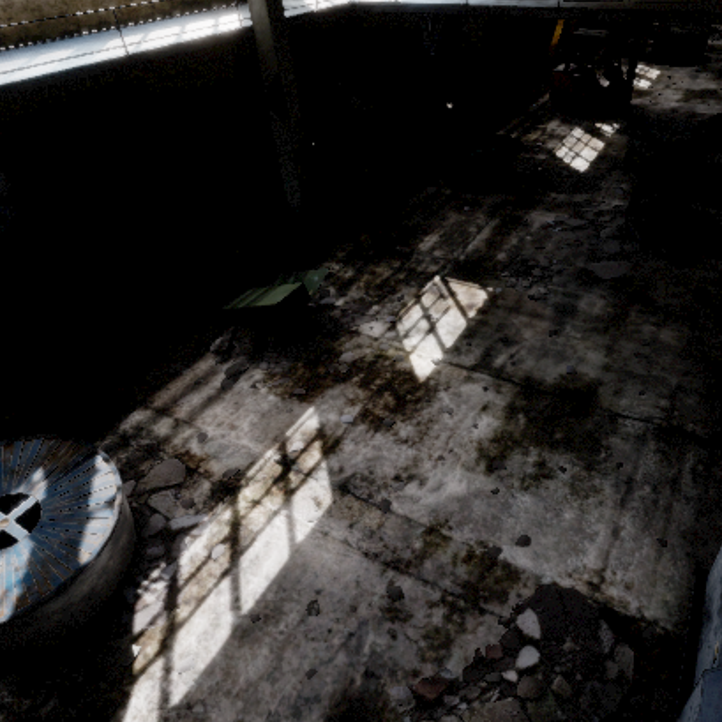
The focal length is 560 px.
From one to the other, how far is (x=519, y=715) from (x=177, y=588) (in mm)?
3726

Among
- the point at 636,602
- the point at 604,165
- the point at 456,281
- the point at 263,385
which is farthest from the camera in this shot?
the point at 604,165

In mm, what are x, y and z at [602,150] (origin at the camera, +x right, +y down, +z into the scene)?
(7000, -6075, 15123)

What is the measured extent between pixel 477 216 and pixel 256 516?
28.1 feet

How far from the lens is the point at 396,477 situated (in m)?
7.26

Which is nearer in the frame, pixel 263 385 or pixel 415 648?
pixel 415 648

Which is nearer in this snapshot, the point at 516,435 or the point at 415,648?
the point at 415,648

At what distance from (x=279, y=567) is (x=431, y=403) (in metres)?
3.00

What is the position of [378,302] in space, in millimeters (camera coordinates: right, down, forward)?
(377, -1098, 10326)

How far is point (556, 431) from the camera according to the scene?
748 centimetres

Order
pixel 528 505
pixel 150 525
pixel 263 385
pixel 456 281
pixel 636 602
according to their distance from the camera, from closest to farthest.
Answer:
pixel 636 602, pixel 528 505, pixel 150 525, pixel 263 385, pixel 456 281

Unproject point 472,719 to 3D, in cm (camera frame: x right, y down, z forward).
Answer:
(95, 294, 483)

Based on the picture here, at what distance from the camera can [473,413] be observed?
7919 millimetres

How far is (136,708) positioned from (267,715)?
1.21 meters

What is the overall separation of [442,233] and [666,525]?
7.74 m

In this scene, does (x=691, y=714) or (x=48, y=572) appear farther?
(x=48, y=572)

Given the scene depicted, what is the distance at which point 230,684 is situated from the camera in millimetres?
5711

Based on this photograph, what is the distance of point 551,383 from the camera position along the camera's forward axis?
8.17m

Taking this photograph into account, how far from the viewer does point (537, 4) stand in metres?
11.3

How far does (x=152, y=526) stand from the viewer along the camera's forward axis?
283 inches

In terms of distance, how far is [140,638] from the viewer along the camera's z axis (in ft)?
20.3

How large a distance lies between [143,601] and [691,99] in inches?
857

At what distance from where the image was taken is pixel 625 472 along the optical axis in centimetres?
683
